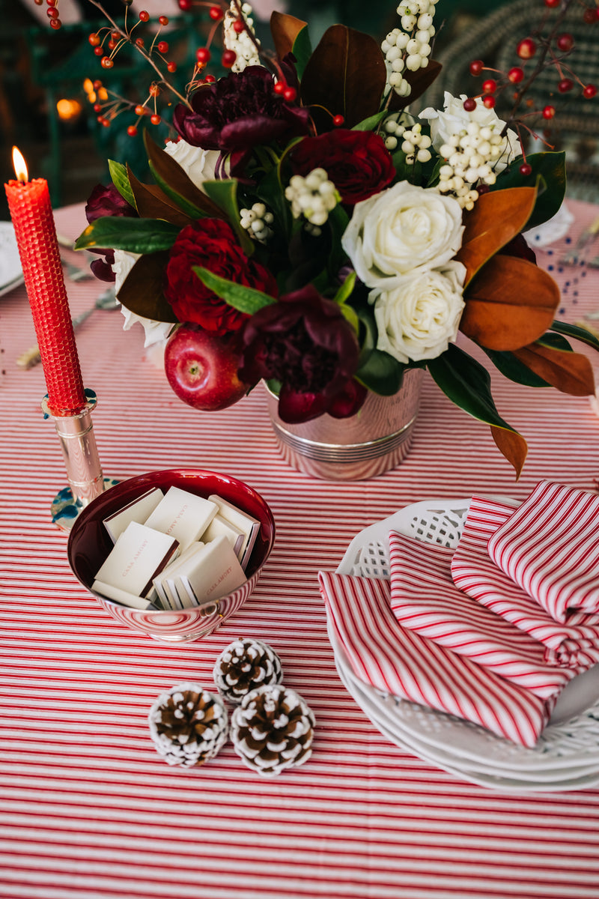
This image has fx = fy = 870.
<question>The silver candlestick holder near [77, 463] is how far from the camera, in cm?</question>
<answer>66.0 centimeters.</answer>
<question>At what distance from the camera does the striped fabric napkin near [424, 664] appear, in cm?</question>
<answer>52.3 centimeters.</answer>
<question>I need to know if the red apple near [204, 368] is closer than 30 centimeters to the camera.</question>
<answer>Nope.</answer>
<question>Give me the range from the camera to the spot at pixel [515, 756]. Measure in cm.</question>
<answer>48.8 centimeters.</answer>
